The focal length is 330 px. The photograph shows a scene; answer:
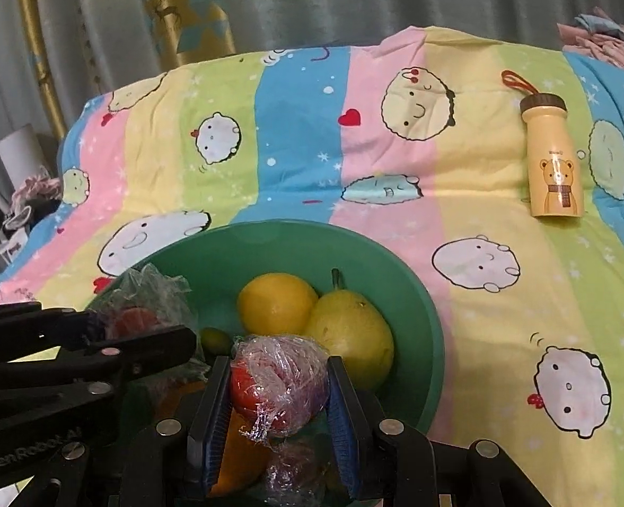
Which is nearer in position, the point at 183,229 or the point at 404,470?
the point at 404,470

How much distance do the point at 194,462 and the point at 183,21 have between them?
0.967m

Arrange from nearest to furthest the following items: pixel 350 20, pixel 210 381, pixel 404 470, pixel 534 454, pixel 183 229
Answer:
1. pixel 404 470
2. pixel 210 381
3. pixel 534 454
4. pixel 183 229
5. pixel 350 20

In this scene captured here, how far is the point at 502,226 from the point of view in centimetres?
30.6

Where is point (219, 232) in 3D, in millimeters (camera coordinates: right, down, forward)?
(-66, -16, 228)

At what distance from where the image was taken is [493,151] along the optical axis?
34.8 centimetres

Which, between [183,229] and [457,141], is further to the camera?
[183,229]

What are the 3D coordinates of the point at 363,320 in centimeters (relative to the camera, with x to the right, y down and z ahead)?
(2.9, 3.6, 17.4)

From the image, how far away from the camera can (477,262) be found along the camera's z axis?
26.4 centimetres

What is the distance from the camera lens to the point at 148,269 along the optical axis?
154mm

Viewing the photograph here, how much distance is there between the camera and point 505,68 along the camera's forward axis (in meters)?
0.322

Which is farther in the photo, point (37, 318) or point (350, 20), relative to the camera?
point (350, 20)

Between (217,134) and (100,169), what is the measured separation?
0.256m

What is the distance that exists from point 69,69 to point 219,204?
84.5cm

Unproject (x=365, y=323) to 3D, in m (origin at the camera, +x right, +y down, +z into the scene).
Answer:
(0.029, 0.037, 0.173)

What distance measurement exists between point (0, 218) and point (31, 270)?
3.212 feet

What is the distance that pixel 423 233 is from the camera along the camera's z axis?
312mm

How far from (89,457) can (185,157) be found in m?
0.477

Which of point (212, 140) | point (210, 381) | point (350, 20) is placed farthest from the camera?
point (350, 20)

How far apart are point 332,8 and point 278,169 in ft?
1.820

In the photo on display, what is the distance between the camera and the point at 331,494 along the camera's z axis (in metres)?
0.124

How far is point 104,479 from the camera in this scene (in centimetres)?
5.2

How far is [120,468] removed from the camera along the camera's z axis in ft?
0.185
